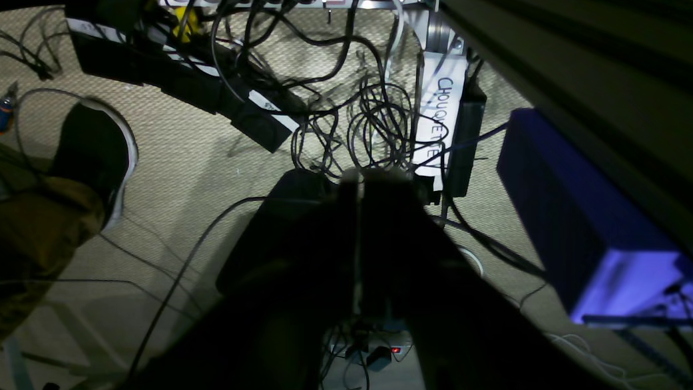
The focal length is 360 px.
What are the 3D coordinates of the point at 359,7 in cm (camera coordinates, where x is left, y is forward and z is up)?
(-2.0, 50.3, 25.3)

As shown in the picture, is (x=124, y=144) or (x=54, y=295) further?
(x=54, y=295)

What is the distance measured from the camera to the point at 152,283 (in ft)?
2.974

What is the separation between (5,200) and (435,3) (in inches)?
27.64

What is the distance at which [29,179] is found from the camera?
2.474 feet

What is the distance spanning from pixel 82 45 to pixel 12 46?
13.5cm

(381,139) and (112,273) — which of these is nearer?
(381,139)

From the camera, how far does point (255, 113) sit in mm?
632

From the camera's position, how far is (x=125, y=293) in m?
0.933

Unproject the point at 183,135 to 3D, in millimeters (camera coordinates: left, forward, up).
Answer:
(296, 694, 107)

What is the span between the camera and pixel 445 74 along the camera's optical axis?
1.720 feet

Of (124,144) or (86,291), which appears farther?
(86,291)

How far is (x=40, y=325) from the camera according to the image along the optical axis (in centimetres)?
104.1

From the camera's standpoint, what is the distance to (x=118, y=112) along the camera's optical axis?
68.1 centimetres

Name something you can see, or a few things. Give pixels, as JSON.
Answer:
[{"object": "blue box", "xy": [580, 238]}]

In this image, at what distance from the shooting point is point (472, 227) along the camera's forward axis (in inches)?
31.10

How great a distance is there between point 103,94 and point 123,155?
0.346 feet

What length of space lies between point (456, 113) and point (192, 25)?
1.338 ft
